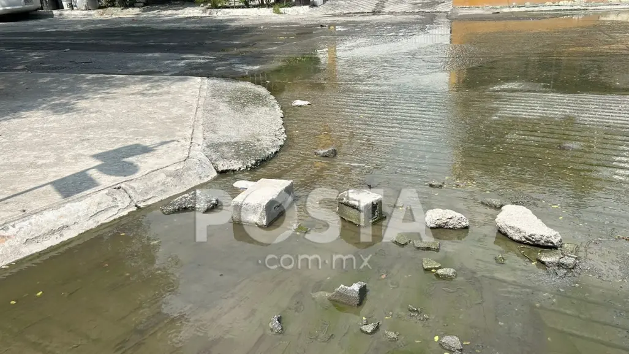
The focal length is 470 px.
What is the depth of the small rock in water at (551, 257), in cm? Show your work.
Opposite edges: (536, 256), (562, 256)
Physical size ~ 19.0 cm
Size in pixels = 562 - 536 = 26 px
Distance = focal length * physical size / size in pixels = 470 * 19.0 / 26 = 343.5 cm
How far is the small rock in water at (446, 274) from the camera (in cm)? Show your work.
Opposite edges: (434, 273), (456, 273)
Physical size ~ 15.9 cm
Size in pixels = 456 - 434 = 22 px
Distance = focal length * physical size / size in pixels = 470 * 15.9 / 22 = 339.7 cm
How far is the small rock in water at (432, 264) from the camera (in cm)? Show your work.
Opposite edges: (421, 263), (441, 266)
Physical size ~ 14.7 cm
Size in pixels = sqrt((441 - 421)**2 + (266 - 263)**2) = 20 px
Distance = focal length * physical size / size in pixels = 470 * 14.7 / 20 = 345.4 cm
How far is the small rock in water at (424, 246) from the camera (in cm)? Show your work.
Opposite edges: (413, 245), (440, 246)
Physical size ~ 21.0 cm
Size in pixels = sqrt((440 - 413)**2 + (246 - 245)**2) = 27 px
Distance = focal length * physical size / size in pixels = 470 * 21.0 / 27 = 365.6 cm
